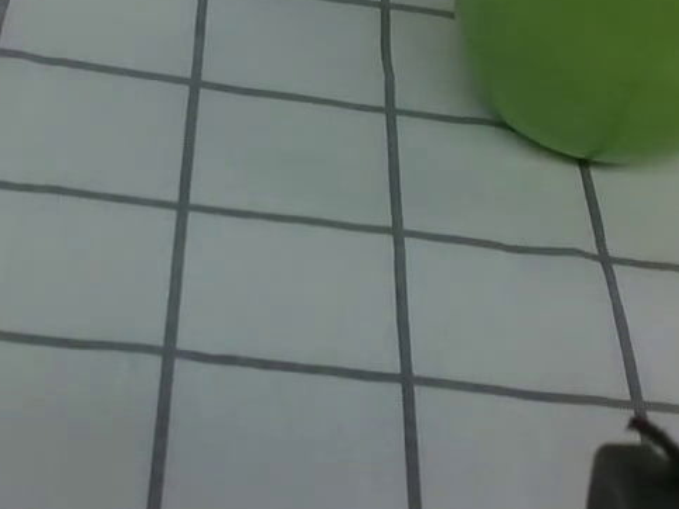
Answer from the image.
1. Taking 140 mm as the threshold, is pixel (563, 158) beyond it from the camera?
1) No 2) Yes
2
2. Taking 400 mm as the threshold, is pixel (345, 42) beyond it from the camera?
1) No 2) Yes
1
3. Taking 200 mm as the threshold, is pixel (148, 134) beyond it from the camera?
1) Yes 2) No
1
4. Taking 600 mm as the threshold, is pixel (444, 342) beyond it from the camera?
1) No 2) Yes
1
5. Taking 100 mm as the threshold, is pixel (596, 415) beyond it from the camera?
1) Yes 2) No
1
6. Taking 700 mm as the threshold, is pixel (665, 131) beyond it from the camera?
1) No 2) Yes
1
